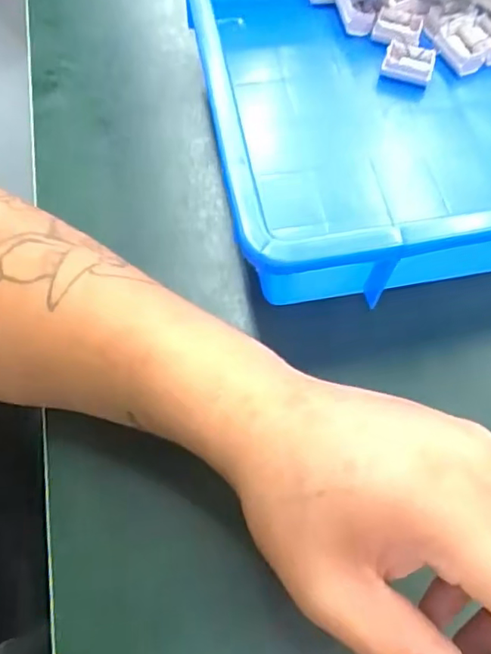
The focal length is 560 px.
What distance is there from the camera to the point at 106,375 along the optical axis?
23.9 centimetres

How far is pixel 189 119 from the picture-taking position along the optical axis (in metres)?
0.403

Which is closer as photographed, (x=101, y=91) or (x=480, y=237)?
(x=480, y=237)

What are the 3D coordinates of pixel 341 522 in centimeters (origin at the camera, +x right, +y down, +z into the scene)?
(2.9, 5.9, 16.9)

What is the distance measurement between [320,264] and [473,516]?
125mm

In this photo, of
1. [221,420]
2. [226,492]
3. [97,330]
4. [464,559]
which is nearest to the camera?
[464,559]

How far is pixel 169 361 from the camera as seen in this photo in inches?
8.76

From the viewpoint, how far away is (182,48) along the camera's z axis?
0.422 metres

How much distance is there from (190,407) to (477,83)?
1.051 ft

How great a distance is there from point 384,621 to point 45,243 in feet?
0.695

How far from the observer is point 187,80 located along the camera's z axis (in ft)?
1.358

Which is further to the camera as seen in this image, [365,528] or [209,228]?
[209,228]

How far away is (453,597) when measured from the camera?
0.693ft

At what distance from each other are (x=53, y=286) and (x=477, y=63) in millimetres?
323

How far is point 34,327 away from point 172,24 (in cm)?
29.7

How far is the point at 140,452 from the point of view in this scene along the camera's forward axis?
319 millimetres

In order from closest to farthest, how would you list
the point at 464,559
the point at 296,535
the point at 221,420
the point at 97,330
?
1. the point at 464,559
2. the point at 296,535
3. the point at 221,420
4. the point at 97,330

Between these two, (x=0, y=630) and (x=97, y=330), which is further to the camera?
(x=0, y=630)

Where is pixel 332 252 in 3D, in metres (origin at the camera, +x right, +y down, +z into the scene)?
(0.038, -0.032, 0.242)

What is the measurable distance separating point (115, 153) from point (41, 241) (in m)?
0.140

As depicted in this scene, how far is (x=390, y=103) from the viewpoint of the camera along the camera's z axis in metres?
0.378

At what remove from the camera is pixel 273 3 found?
41.5 cm

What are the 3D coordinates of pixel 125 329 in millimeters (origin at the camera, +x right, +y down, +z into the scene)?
(-49, 1, 234)
